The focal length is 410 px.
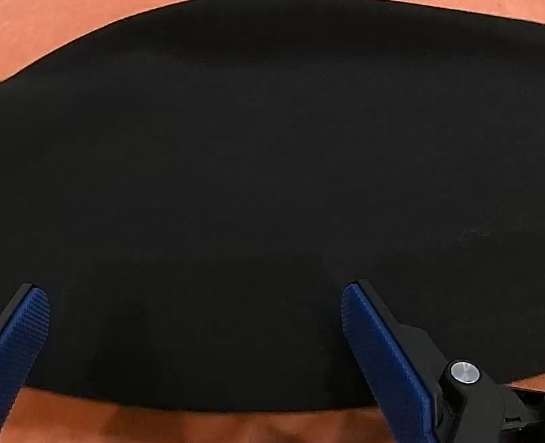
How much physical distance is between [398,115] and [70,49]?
207 mm

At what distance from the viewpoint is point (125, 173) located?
181mm

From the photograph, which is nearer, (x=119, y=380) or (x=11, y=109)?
(x=119, y=380)

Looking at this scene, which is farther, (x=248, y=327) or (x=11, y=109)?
(x=11, y=109)

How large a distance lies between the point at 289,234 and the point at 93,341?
0.281 ft

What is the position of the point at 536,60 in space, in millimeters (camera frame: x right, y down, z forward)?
(157, -83, 188)

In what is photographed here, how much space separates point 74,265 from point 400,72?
0.597 feet

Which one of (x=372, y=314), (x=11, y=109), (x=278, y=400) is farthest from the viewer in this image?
(x=11, y=109)

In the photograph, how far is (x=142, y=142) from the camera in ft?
0.62

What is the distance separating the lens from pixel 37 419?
0.419 ft

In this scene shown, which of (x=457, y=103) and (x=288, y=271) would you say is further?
(x=457, y=103)

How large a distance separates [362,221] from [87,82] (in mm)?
174

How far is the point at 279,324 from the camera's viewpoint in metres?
0.14

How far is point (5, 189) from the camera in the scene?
184 mm

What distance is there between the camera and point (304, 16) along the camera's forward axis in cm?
21.6

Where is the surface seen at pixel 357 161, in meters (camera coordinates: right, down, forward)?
(0.036, -0.024, 0.170)

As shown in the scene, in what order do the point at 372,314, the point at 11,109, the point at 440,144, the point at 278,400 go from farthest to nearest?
the point at 11,109, the point at 440,144, the point at 278,400, the point at 372,314

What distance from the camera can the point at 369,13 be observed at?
21.5 centimetres

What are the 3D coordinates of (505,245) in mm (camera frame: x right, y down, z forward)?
(91, 12, 142)

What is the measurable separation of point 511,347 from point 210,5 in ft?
0.75

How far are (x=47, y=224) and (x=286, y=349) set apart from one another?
4.84 inches

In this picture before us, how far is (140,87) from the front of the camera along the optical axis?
209 millimetres

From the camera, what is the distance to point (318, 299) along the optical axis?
0.14 metres
